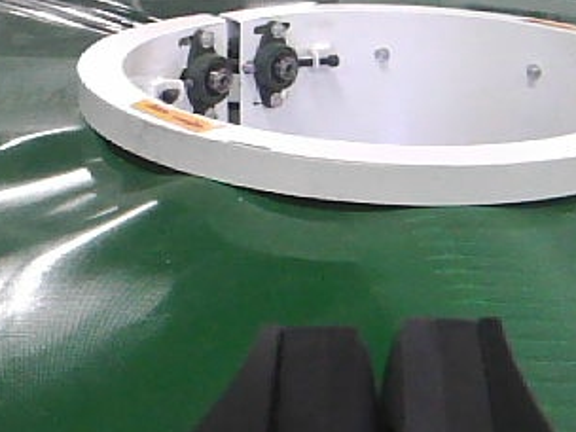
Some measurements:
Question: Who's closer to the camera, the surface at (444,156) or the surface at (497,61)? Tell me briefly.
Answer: Going with the surface at (444,156).

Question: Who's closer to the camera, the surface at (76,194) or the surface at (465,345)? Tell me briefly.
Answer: Going with the surface at (465,345).

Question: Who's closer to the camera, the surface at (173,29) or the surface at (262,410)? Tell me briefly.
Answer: Going with the surface at (262,410).

